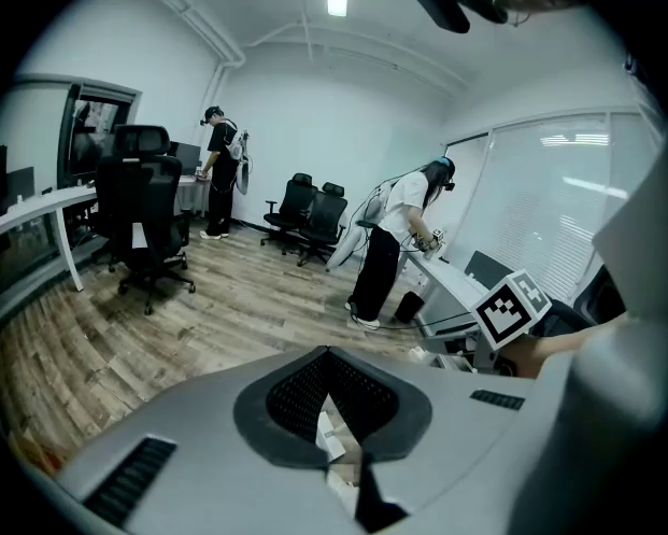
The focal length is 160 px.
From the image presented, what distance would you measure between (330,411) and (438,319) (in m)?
1.460

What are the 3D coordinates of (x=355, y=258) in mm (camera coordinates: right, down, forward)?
(392, -157, 2947)

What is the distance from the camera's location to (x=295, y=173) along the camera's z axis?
2330 millimetres

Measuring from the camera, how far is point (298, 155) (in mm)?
2208

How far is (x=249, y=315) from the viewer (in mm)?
1132

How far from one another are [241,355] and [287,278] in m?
1.011

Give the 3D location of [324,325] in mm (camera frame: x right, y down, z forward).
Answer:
(-81, 491, 1327)

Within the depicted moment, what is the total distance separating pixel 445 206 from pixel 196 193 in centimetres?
390.5

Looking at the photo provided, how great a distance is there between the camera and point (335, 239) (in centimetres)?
216.7

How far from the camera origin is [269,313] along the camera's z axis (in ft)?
4.027

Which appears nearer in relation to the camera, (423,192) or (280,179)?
(423,192)

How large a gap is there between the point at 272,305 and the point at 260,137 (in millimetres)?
2587

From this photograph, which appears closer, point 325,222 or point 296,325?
point 296,325

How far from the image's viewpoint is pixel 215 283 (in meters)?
1.272

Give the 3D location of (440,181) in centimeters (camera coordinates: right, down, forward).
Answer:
(80.3, -64.7, 101.9)

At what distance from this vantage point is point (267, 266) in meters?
1.825

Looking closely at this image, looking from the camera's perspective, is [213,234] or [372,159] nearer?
[213,234]

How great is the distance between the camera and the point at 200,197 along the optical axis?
2330 millimetres

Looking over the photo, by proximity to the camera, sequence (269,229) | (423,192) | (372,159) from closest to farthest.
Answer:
(423,192) → (372,159) → (269,229)

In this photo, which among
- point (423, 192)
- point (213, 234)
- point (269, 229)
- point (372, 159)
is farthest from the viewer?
point (269, 229)

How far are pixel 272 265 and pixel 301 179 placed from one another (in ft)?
4.605

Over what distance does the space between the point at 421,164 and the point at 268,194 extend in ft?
8.345

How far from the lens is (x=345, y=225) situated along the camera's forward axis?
2.665 meters
